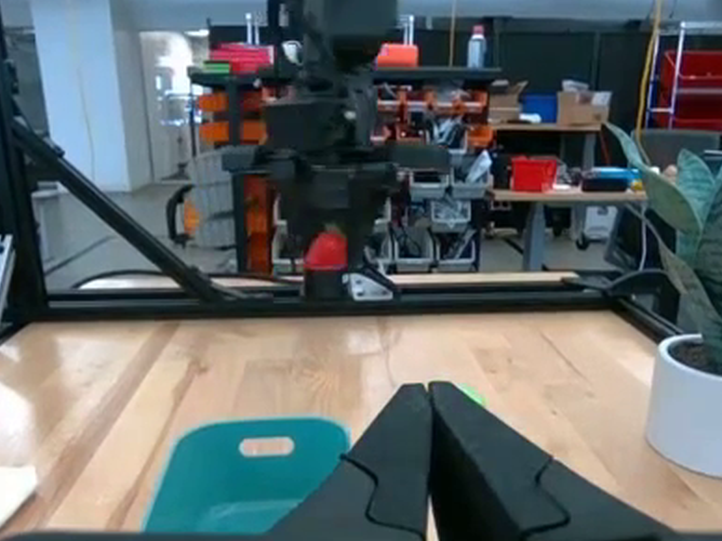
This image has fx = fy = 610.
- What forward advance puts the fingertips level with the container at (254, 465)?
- about 0.22 m
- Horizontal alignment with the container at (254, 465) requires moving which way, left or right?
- left
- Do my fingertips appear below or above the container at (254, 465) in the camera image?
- above
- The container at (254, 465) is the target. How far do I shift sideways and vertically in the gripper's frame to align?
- 0.08 m to the left / 0.17 m down
